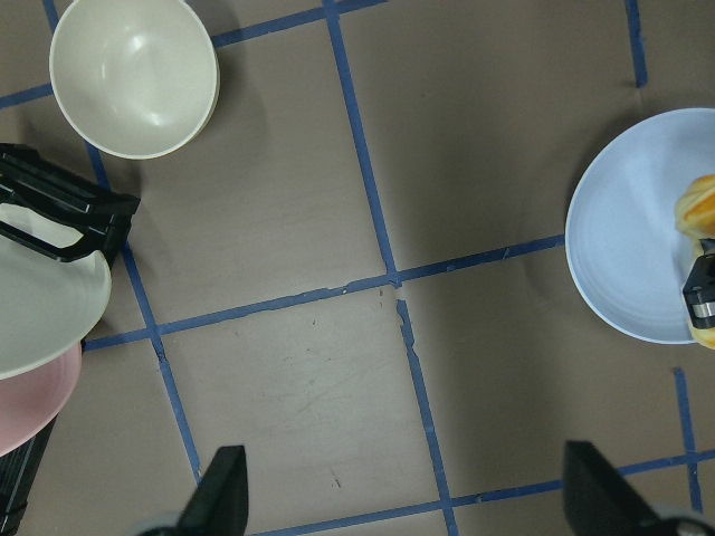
> The black rack seen at (34, 183), relative to the gripper: left side or right side?
left
> camera to the black rack seen at (34, 183) distance pls
Write numbers in words.
forty-one centimetres
